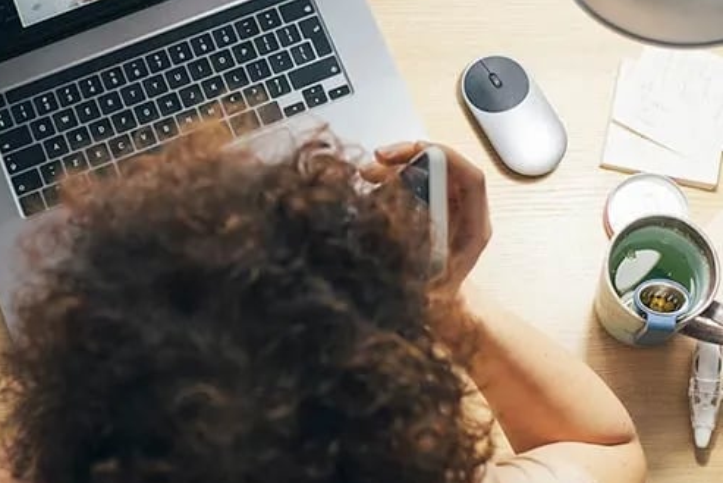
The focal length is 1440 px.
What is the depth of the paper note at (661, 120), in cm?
110.4
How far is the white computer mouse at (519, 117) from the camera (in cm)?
110.3
